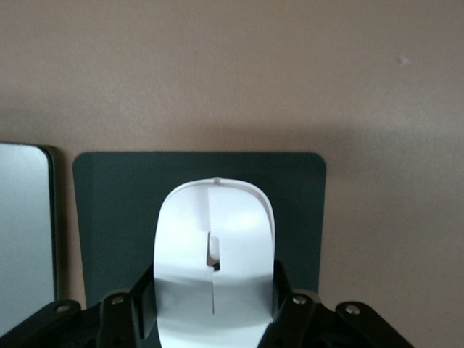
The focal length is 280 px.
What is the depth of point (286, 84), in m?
0.172
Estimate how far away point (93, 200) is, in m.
0.179
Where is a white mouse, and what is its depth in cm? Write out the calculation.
Location: (214, 237)
Opposite edges: (154, 262), (272, 262)
Size in pixels = 272 − 154 = 118 px
Actual size ≈ 5.4 cm
Depth = focal length × actual size / size in pixels = 280 × 5.4 / 118 = 12.8 cm
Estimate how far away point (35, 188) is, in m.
0.167
